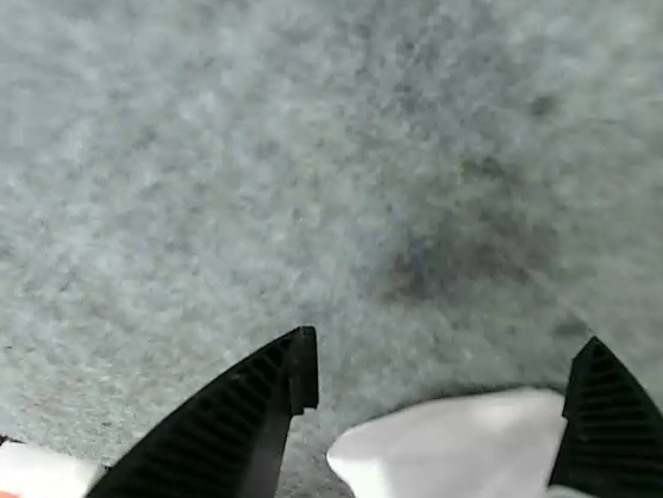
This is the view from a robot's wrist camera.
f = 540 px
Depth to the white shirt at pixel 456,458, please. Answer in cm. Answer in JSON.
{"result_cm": 17.6}
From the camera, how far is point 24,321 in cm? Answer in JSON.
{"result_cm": 16.8}
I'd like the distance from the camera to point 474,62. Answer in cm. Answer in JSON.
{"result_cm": 9.2}
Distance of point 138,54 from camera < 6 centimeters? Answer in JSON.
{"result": false}
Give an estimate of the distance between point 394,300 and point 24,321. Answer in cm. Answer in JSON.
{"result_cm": 11.5}
